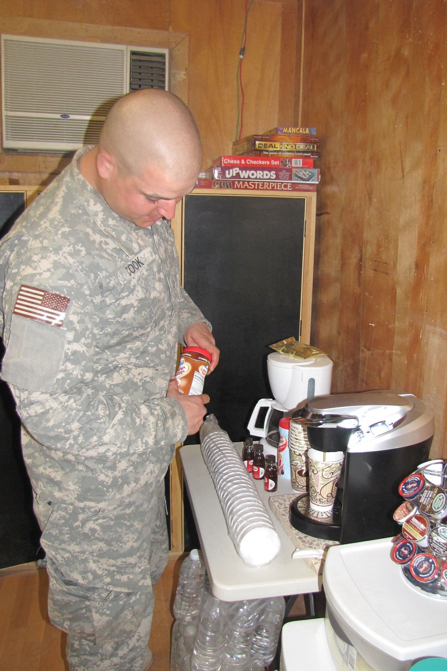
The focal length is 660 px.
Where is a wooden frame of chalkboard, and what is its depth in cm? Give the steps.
Pixel: (246, 290)
Edges: (179, 543), (256, 191)
Apparent size = √((256 − 179)² + (543 − 191)²) = 360 px
Physical size ≈ 108.5 cm
Depth = focal length × physical size / apparent size = 660 × 108.5 / 360 = 198.9 cm
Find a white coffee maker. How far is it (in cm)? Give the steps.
Pixel: (288, 391)
Edges: (252, 435), (321, 354)
Apparent size = √((321 − 252)² + (435 − 354)²) = 106 px
Physical size ≈ 26.1 cm
Depth = focal length × physical size / apparent size = 660 × 26.1 / 106 = 162.5 cm
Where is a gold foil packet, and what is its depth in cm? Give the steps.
Pixel: (296, 349)
Edges: (269, 345), (324, 354)
Apparent size = √((324 − 269)² + (354 − 345)²) = 56 px
Physical size ≈ 14.2 cm
Depth = focal length × physical size / apparent size = 660 × 14.2 / 56 = 167.4 cm
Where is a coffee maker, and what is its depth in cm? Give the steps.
Pixel: (366, 459)
Edges: (337, 539), (386, 392)
Apparent size = √((386 − 337)² + (539 − 392)²) = 155 px
Physical size ≈ 29.6 cm
Depth = focal length × physical size / apparent size = 660 × 29.6 / 155 = 126.0 cm
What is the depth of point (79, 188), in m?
1.310
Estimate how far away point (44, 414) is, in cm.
118.5
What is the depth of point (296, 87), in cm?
225.1
